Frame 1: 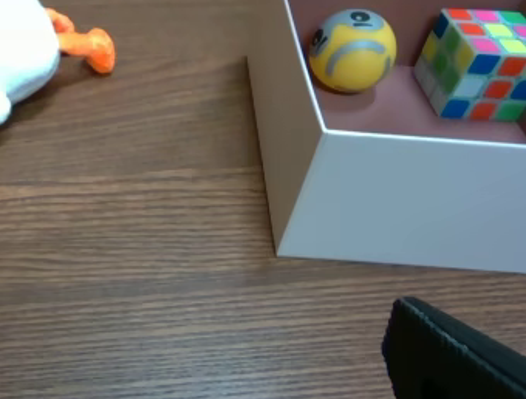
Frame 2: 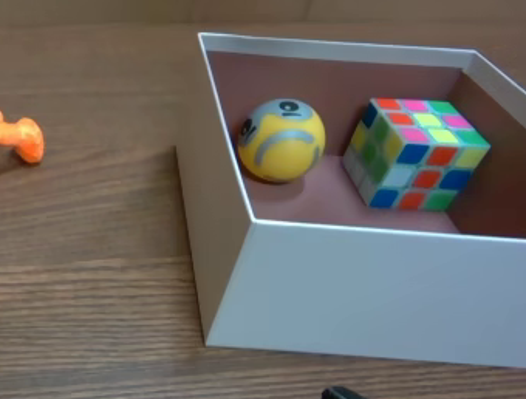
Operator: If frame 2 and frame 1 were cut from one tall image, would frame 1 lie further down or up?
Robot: Down.
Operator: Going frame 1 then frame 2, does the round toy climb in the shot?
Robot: No.
